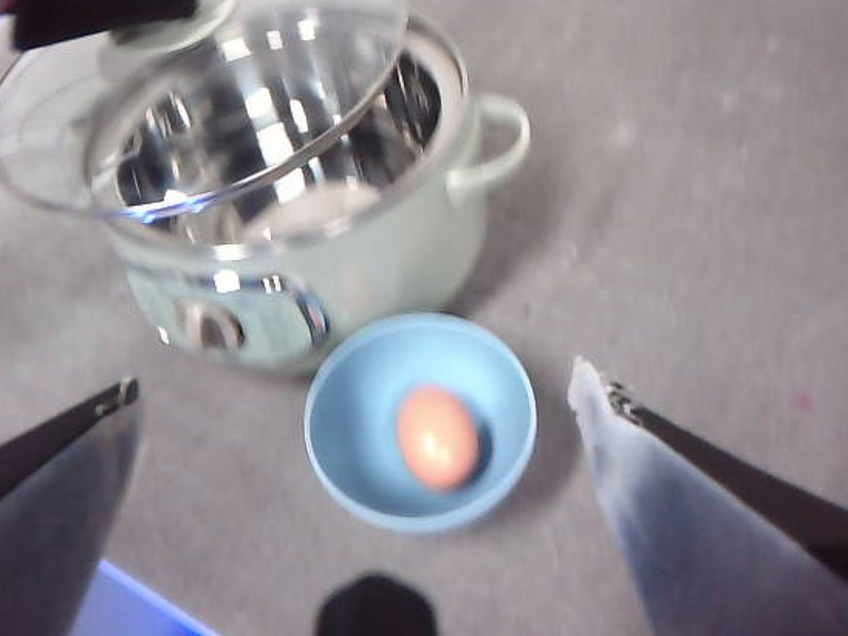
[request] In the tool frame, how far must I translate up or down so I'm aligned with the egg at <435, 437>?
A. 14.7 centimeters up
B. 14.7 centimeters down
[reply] B. 14.7 centimeters down
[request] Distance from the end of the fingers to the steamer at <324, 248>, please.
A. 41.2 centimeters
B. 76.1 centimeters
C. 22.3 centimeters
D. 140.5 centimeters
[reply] C. 22.3 centimeters
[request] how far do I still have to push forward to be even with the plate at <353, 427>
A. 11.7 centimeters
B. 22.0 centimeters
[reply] B. 22.0 centimeters
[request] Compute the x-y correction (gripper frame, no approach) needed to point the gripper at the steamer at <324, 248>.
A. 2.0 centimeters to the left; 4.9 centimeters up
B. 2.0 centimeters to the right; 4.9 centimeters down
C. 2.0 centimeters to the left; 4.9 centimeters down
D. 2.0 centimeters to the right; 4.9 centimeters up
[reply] C. 2.0 centimeters to the left; 4.9 centimeters down
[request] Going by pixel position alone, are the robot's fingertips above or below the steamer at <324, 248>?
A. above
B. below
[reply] B. below
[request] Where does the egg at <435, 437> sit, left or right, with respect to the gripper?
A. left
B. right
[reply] B. right
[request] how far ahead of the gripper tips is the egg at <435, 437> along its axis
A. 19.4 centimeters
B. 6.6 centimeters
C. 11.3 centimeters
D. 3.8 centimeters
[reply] A. 19.4 centimeters
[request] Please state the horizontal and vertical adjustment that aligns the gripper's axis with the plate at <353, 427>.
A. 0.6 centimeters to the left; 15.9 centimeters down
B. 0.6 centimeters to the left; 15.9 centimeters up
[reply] A. 0.6 centimeters to the left; 15.9 centimeters down
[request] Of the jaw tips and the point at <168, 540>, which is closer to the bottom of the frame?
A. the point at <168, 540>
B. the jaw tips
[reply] A. the point at <168, 540>
